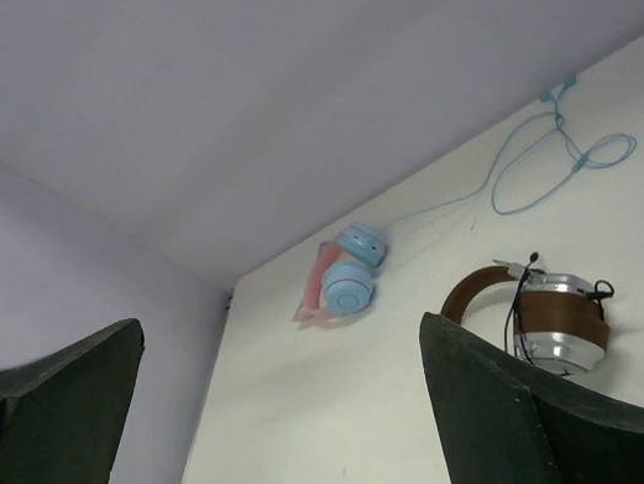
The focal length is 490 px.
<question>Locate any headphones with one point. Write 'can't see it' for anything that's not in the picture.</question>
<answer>(542, 317)</answer>
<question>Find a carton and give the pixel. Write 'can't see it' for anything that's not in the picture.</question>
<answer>can't see it</answer>
